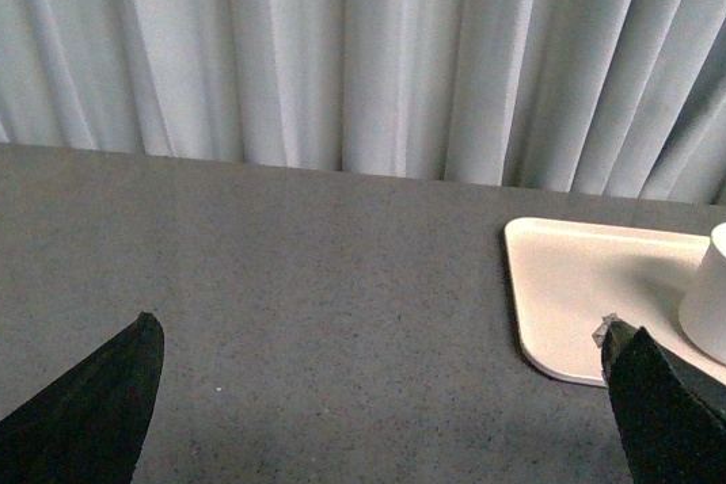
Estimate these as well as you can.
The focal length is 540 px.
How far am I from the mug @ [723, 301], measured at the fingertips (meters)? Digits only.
0.419
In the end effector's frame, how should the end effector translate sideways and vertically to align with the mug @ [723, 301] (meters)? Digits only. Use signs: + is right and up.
[0.288, -0.185]
